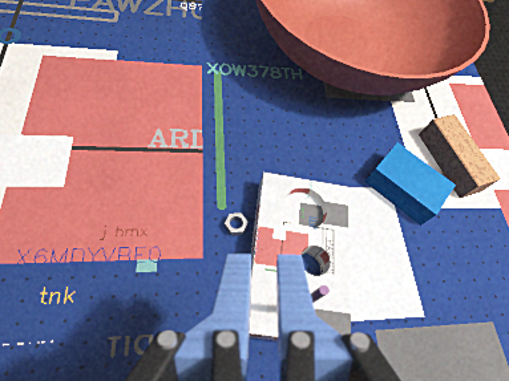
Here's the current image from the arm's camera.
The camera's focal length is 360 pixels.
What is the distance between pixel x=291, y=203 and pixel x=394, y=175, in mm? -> 76 millimetres
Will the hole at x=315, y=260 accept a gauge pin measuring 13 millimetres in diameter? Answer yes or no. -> Yes
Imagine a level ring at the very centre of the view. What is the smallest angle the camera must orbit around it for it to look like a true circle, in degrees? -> 29 degrees
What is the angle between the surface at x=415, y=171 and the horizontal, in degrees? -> 0 degrees
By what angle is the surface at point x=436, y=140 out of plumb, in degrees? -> 1 degree
